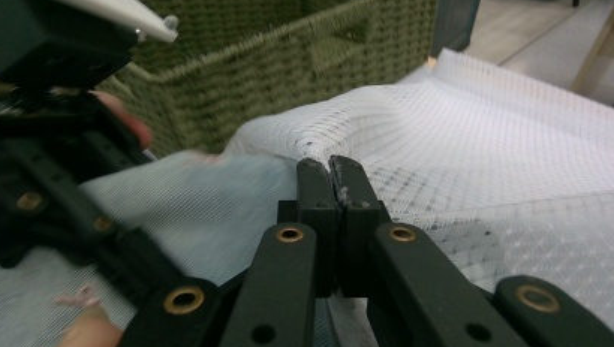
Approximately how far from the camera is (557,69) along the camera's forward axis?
1.741m

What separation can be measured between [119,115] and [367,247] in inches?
5.75

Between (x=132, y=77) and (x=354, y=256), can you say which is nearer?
(x=354, y=256)

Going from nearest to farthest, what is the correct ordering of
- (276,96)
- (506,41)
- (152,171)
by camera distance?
1. (152,171)
2. (276,96)
3. (506,41)

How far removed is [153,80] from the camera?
21.8 cm

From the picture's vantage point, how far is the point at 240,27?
0.518 meters

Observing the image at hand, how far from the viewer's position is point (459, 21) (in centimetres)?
180.0

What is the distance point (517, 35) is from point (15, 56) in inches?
105.01

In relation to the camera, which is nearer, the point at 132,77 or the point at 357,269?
the point at 357,269

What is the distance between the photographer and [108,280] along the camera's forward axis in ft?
0.407

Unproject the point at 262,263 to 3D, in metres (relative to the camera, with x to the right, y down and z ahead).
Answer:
(-0.009, 0.018, 0.064)

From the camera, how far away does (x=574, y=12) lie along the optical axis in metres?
2.330

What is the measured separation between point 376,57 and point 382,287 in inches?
13.58

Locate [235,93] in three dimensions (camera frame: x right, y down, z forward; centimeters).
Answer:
(-5.7, -6.4, 26.1)

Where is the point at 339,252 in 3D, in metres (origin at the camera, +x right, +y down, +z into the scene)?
(0.008, 0.020, 0.084)

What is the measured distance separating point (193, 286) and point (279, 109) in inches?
10.00

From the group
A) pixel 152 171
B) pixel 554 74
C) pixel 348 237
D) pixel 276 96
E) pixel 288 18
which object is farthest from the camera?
pixel 554 74

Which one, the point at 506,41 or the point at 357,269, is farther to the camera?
the point at 506,41

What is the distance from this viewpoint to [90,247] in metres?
0.119

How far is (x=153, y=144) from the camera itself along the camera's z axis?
325 millimetres

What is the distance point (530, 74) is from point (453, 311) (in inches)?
83.75

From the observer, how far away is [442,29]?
169.7 centimetres

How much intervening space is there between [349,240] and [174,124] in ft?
0.654
